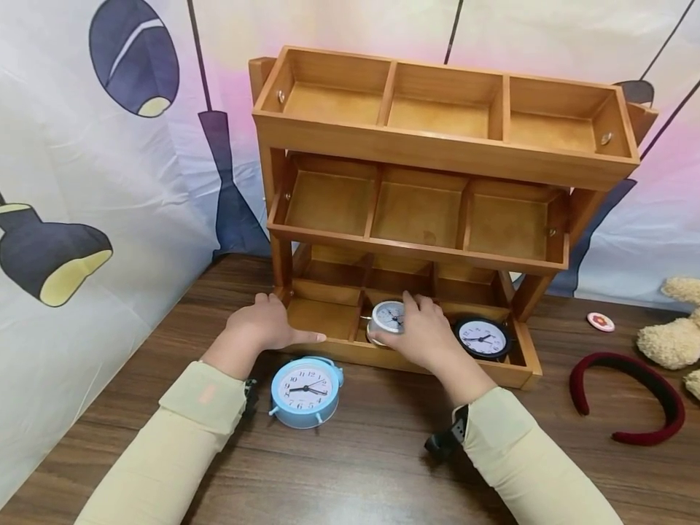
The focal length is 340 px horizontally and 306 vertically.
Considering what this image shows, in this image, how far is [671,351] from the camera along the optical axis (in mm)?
513

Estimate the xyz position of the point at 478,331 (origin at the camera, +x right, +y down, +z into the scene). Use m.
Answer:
(0.206, 0.124, 0.539)

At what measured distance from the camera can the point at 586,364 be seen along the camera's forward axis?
1.698 feet

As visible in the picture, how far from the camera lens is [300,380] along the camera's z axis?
465 millimetres

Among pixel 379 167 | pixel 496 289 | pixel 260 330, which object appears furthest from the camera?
pixel 496 289

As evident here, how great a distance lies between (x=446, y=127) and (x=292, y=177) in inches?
8.89

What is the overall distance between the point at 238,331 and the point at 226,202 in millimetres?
298

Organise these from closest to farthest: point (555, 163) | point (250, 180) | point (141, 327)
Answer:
point (555, 163)
point (141, 327)
point (250, 180)

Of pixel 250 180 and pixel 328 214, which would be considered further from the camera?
pixel 250 180

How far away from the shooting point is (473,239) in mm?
492

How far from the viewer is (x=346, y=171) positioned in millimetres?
512

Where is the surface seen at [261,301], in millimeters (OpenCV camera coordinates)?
(-126, 62, 504)

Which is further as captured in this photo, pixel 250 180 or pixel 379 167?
pixel 250 180

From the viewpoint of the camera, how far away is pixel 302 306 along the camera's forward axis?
0.614 meters

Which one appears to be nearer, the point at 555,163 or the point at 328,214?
the point at 555,163

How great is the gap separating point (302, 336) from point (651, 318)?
0.684 m

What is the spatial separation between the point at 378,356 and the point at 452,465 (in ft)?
0.562

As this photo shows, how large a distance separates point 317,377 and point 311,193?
29.2 cm

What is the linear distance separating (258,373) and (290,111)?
38.8 centimetres

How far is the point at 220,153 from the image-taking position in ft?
1.759

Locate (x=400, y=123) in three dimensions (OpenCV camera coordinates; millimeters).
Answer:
(61, -186, 411)

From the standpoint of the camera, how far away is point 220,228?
2.134 feet

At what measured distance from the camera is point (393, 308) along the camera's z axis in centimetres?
55.6
